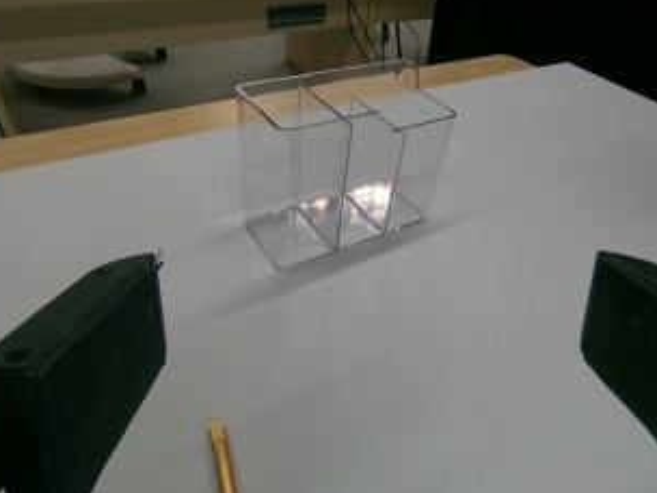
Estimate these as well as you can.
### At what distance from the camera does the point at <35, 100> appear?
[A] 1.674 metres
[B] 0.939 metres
A

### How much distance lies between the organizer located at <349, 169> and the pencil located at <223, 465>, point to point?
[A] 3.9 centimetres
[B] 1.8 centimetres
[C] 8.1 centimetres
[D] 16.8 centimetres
D

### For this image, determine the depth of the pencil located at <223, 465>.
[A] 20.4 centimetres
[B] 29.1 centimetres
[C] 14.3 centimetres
A

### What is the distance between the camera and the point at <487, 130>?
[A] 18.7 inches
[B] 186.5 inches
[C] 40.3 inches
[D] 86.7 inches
A

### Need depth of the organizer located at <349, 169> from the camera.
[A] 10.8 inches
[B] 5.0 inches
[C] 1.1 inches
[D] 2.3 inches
A

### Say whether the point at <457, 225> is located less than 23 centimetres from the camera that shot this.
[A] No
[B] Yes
A

